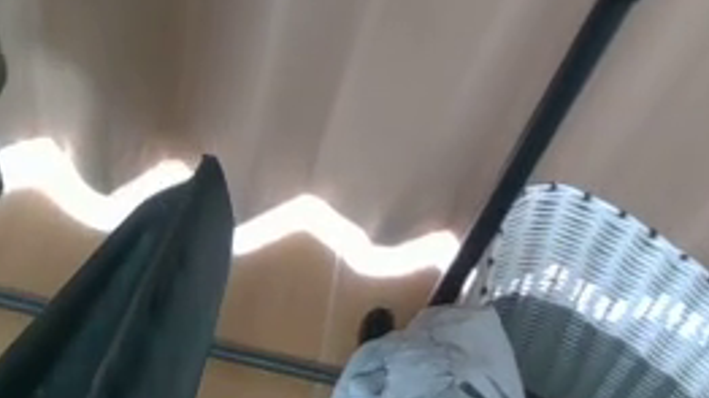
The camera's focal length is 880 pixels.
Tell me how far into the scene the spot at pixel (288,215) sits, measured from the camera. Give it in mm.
The camera is 1213 mm from the spot at pixel (288,215).

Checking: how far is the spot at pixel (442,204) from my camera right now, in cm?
120.7 cm or so.

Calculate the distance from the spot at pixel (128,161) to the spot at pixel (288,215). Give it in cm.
It comes to 21.3 cm.

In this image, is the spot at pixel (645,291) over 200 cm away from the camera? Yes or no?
no

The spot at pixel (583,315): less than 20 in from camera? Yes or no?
no

